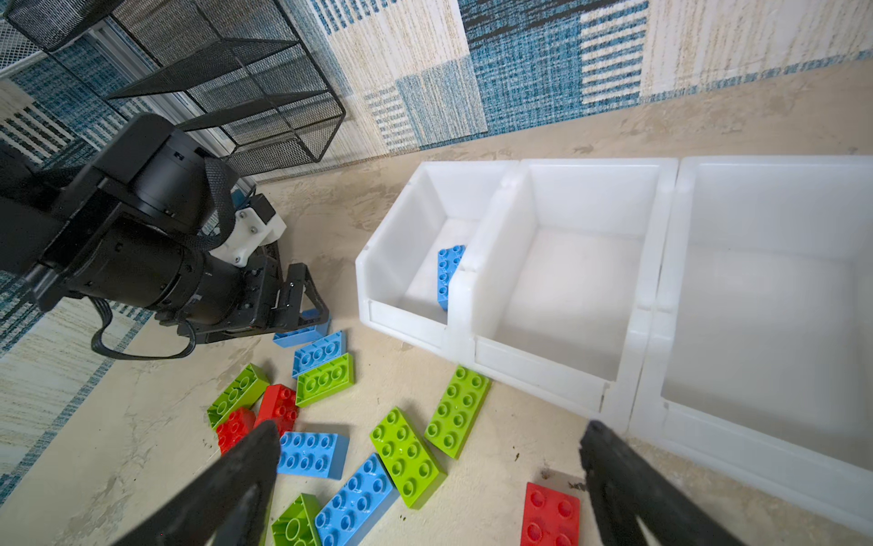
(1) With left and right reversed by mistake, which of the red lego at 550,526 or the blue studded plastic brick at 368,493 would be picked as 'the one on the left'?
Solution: the red lego
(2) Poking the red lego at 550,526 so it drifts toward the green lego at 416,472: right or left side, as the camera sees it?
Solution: right
